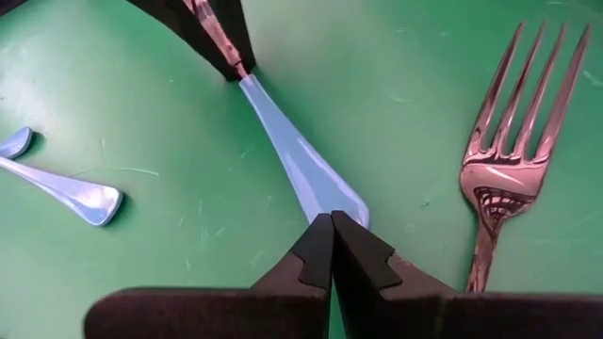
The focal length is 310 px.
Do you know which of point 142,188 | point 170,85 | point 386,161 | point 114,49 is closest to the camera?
point 386,161

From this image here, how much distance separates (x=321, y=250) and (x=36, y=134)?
0.196m

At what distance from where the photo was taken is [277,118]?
5.48 inches

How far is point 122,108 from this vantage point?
0.554 ft

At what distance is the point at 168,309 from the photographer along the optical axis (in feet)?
0.111

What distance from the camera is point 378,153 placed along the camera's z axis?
0.122m

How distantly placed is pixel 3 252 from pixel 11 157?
0.184 feet

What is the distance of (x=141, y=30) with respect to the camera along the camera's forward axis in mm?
193

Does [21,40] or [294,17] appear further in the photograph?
[21,40]

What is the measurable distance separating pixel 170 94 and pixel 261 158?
0.073 meters

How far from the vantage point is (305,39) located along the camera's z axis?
0.524 feet

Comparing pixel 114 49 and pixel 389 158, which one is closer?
pixel 389 158

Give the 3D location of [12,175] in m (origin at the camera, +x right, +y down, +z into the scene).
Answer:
(-0.161, 0.003, 0.167)

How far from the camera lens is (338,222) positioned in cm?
9.5

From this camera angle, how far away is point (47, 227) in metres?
0.148

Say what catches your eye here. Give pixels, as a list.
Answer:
- metal fork (505,161)

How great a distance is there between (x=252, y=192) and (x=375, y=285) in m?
0.078

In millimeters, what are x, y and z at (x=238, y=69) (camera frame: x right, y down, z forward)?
(-32, -52, 156)
